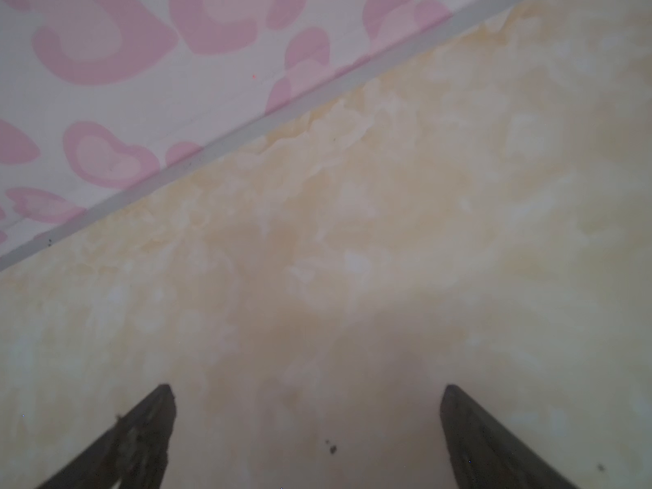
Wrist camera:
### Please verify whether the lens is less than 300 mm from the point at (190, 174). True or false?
true

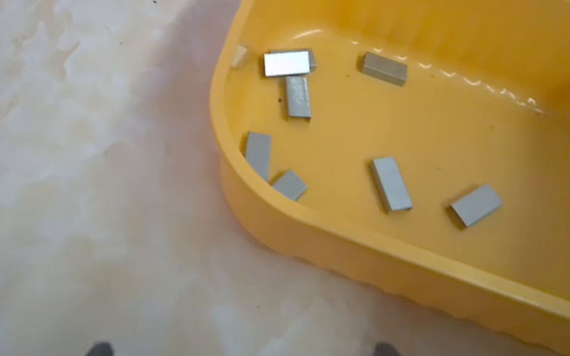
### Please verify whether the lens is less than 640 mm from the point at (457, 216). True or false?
true

